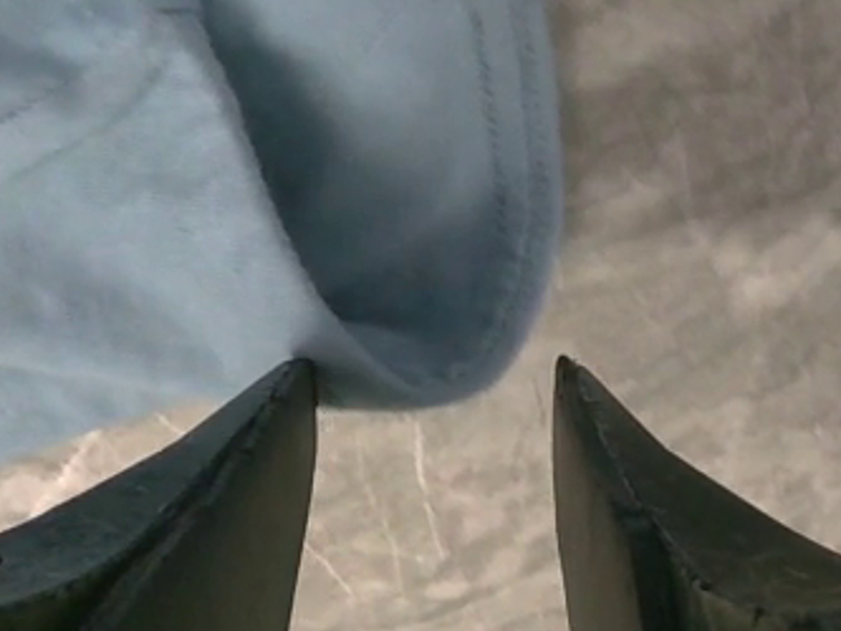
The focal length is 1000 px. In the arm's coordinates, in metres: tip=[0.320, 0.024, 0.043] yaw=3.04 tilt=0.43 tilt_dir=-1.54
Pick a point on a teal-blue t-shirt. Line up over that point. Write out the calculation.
Teal-blue t-shirt: at (94, 49)
Spot straight below the gripper: (442, 312)
Offset right in the image: about -0.053 m
Offset up in the image: about 0.045 m
Image right, in the arm's axes = (cos(yaw), sin(yaw)) = (cos(3.04), sin(3.04)) = (-0.995, 0.101)
Image up, in the arm's axes = (-sin(yaw), cos(yaw)) = (-0.101, -0.995)
Move = offset right * image right + offset up * image up = -0.053 * (-0.995, 0.101) + 0.045 * (-0.101, -0.995) = (0.048, -0.050) m
New position = tip + move = (0.320, 0.024) + (0.048, -0.050) = (0.368, -0.026) m
Length of the move = sqrt(0.048^2 + (-0.050)^2) = 0.069 m
Lined up already (within 0.02 m)? 0.069 >= 0.02, so no
